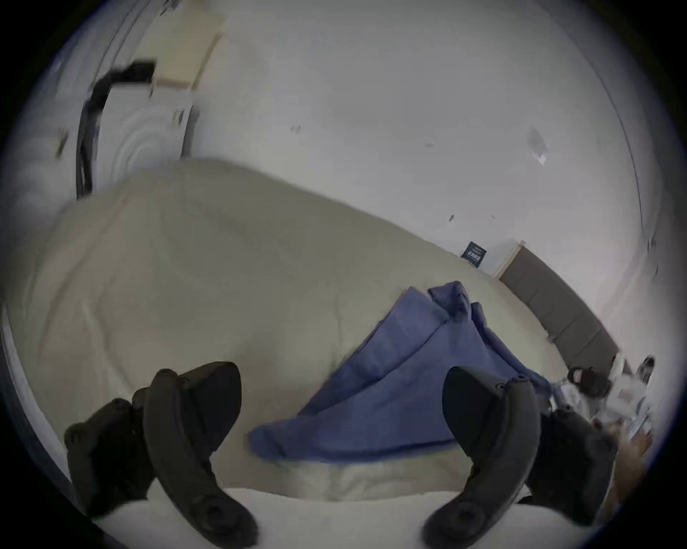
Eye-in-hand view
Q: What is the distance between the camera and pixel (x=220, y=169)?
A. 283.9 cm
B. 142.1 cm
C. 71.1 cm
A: C
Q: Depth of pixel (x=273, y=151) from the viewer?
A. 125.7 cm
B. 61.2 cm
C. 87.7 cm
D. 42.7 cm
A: C
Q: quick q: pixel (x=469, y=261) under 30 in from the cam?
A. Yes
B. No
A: B
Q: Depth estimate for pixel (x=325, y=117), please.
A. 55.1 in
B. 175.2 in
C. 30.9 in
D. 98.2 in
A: C
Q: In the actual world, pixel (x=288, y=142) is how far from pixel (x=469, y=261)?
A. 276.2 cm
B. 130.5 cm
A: B
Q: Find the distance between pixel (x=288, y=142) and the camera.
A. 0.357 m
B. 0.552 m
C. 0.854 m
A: C
